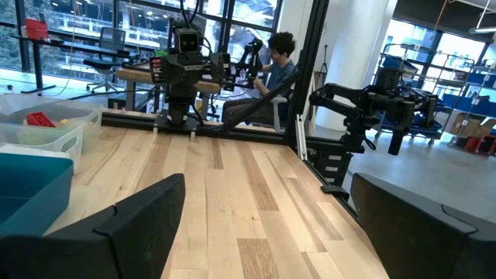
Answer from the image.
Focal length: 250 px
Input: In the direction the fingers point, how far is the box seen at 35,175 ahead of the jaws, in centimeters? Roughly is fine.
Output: 22 centimeters
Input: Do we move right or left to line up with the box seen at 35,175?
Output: left
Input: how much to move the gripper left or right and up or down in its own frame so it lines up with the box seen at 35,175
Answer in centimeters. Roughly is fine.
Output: left 32 centimeters, down 11 centimeters
